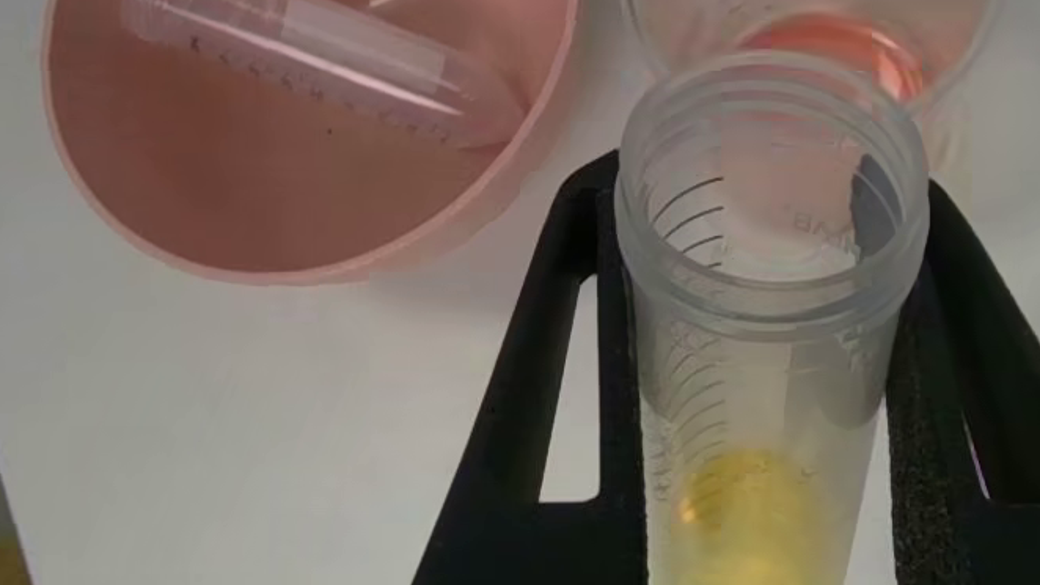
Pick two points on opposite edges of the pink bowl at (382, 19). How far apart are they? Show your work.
Real size ~ 14.4 cm
Edge pixels: (47, 19), (574, 19)
Apparent size = 574 - 47 = 527 px
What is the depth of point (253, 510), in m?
0.318
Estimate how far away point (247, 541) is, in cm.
31.6
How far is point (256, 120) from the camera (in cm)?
32.6
